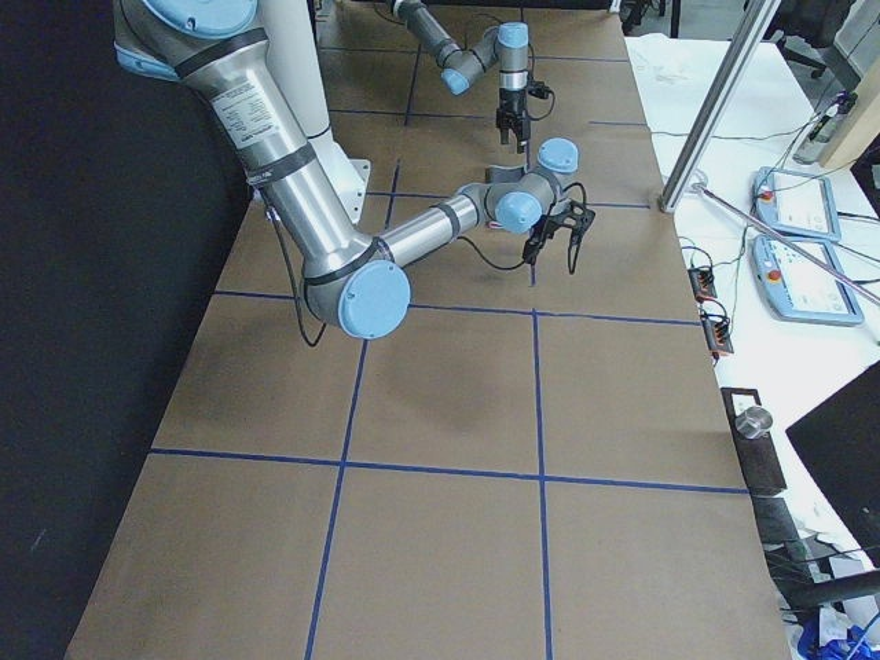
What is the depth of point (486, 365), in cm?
115.3
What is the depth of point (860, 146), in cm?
164.4
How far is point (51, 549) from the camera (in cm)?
91.3
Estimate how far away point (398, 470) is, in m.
1.014
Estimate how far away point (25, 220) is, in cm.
77.1
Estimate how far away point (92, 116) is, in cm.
89.3
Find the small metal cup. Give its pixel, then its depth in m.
(755, 422), 1.084 m
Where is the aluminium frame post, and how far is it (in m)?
(752, 26), 1.026 m
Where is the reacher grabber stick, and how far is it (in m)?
(699, 182), 1.649 m
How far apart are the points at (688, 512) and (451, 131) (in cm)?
128.0
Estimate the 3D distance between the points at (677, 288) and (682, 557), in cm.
64.7
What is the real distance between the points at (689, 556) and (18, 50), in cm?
134.0
